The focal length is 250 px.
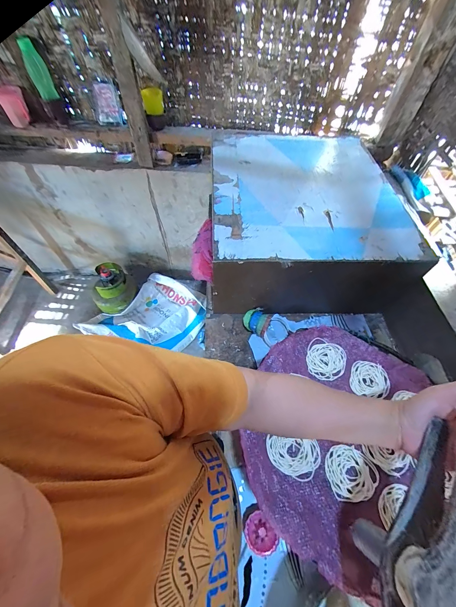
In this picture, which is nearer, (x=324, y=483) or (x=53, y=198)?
(x=324, y=483)

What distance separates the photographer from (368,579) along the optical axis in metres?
0.299

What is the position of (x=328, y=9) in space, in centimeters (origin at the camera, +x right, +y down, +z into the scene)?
(32.0, -94.0, 79.4)

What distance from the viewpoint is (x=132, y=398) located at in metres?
0.203

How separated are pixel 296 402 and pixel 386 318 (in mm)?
602

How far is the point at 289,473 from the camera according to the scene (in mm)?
363

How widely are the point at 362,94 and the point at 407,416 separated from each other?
46.71 inches

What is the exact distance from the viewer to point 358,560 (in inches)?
12.37

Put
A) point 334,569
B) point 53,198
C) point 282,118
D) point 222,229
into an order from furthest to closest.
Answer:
point 53,198, point 282,118, point 222,229, point 334,569

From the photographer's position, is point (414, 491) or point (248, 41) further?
point (248, 41)

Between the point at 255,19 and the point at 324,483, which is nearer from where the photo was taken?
the point at 324,483

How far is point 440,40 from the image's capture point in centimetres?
76.0

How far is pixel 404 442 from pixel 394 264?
0.418 metres

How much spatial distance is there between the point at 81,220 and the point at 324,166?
1183mm

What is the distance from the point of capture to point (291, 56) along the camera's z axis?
0.887m

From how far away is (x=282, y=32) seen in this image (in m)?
0.841

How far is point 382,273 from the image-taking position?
1.998 ft

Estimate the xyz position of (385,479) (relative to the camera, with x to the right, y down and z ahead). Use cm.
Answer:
(23.2, 26.1, 36.7)

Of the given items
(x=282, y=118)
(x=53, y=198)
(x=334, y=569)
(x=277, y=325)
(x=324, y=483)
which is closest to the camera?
(x=334, y=569)

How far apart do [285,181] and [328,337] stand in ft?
1.583

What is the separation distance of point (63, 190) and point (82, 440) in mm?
1334

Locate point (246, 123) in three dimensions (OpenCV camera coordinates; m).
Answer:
(0.078, -0.760, 1.049)

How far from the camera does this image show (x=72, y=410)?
0.580 feet
